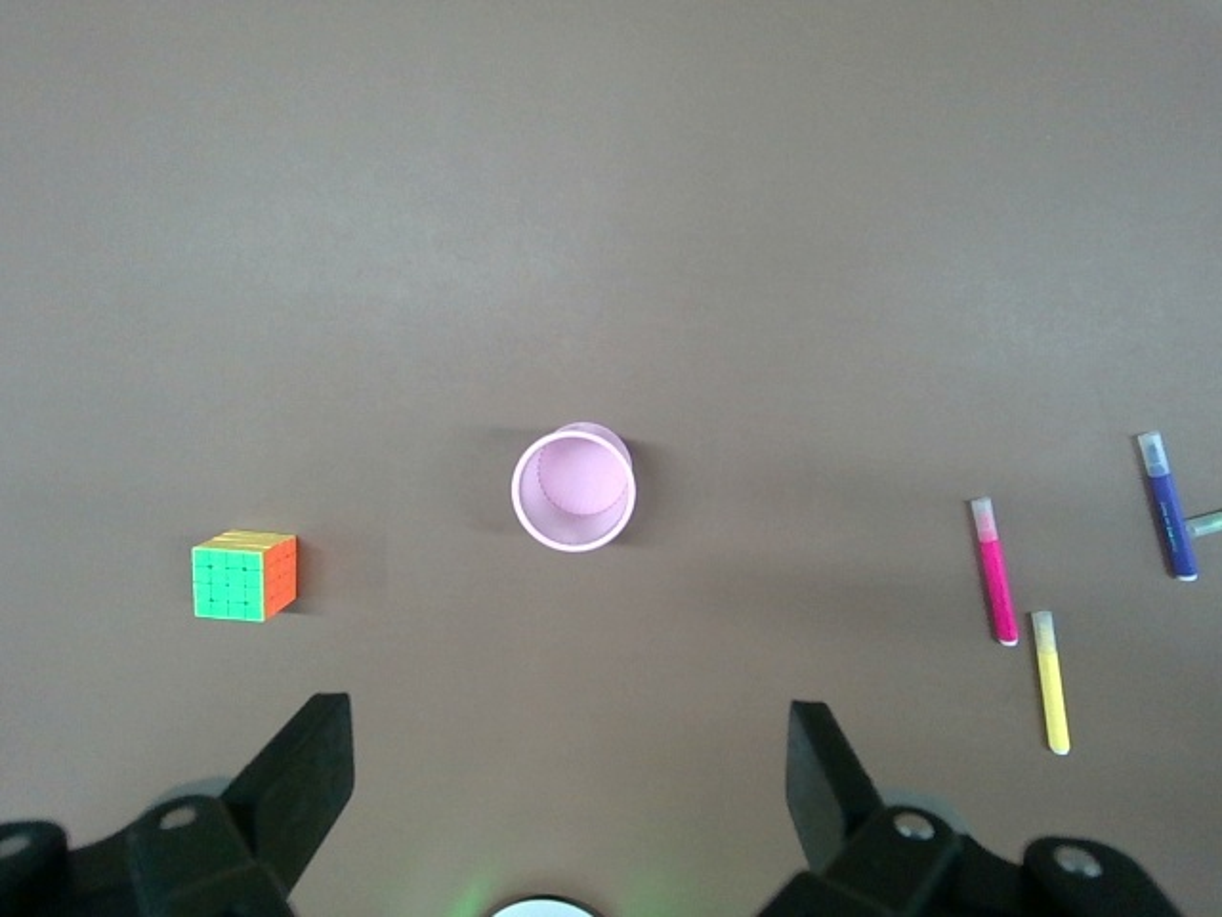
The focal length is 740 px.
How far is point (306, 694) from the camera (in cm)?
67.9
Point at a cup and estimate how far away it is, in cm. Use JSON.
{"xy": [575, 486], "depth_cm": 62.9}
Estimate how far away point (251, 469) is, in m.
0.649
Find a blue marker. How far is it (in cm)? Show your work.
Pixel: (1173, 526)
Edge pixels: (1150, 432), (1187, 580)
Apparent size = √((1187 - 1150)² + (580 - 432)²) = 153 px
Physical size ≈ 13.0 cm
Depth = focal length · physical size / apparent size = 740 · 13.0 / 153 = 62.9 cm
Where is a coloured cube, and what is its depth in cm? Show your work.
Pixel: (243, 572)
Edge pixels: (245, 532), (245, 619)
Apparent size = 619 - 532 = 87 px
Physical size ≈ 7.5 cm
Depth = focal length · physical size / apparent size = 740 · 7.5 / 87 = 63.8 cm
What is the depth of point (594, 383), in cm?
62.5
